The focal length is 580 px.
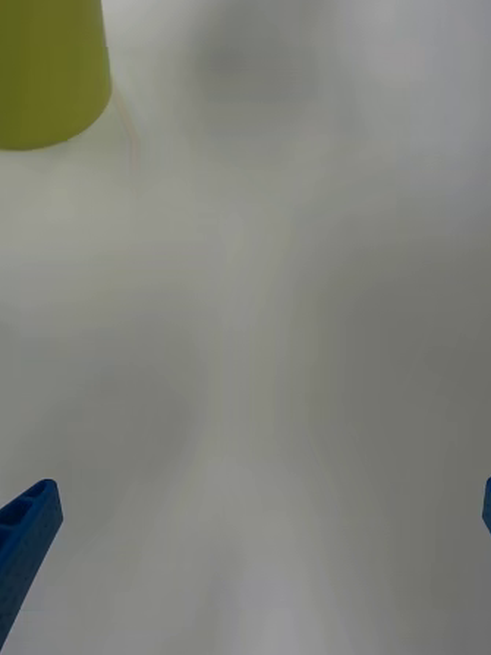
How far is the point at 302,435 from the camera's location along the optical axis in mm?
411

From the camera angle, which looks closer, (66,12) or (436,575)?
(436,575)

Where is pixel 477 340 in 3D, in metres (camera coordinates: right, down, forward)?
(0.184, 0.011, 0.447)

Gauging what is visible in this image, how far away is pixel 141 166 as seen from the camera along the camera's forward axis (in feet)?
1.725

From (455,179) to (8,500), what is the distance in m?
0.452

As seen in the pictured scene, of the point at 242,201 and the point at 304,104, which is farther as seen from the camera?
the point at 304,104

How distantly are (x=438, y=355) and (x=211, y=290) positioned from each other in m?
0.186

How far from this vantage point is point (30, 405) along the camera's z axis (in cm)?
42.2

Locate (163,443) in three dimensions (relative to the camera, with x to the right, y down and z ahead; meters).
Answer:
(-0.057, 0.082, 0.409)

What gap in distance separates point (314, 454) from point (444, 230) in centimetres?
23.4

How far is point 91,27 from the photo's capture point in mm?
480

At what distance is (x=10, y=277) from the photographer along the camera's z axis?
471mm

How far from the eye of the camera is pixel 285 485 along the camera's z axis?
395 mm

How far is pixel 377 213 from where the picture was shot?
504 millimetres

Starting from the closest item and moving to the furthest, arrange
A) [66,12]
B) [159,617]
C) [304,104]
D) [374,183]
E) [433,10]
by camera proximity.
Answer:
[159,617] → [66,12] → [374,183] → [304,104] → [433,10]

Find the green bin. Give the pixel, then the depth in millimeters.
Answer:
(15, 21), 420 millimeters

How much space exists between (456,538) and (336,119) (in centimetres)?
39.0

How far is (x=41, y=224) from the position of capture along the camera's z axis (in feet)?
1.623
